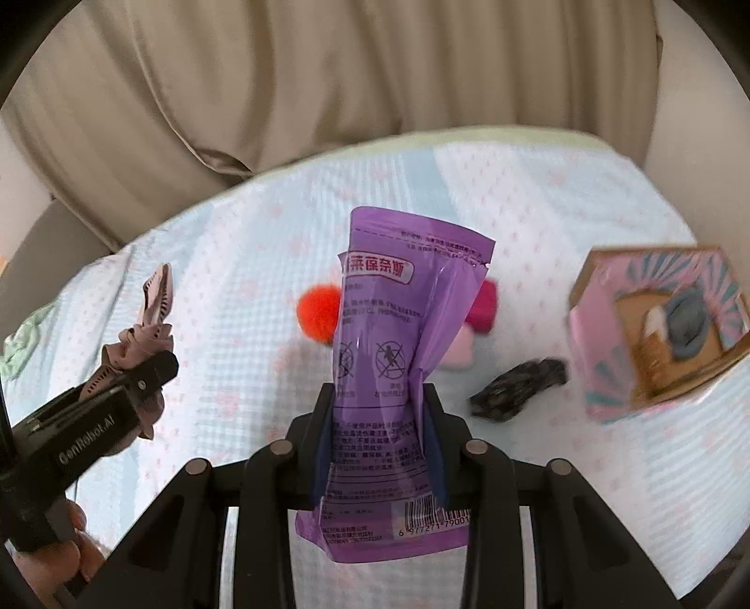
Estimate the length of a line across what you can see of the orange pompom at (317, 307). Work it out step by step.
Real size: about 6.6 cm
Endpoints: (313, 340), (321, 285)
Apparent size = sqrt((321 - 313)^2 + (340 - 285)^2) = 56 px
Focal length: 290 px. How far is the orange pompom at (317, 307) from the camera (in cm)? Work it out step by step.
Depth = focal length * real size / apparent size = 290 * 6.6 / 56 = 34.2 cm
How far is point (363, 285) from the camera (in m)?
0.126
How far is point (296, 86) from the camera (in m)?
0.496
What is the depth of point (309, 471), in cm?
7.1
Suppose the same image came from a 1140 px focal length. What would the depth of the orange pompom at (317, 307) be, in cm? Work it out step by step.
Depth = focal length * real size / apparent size = 1140 * 6.6 / 56 = 134.4 cm
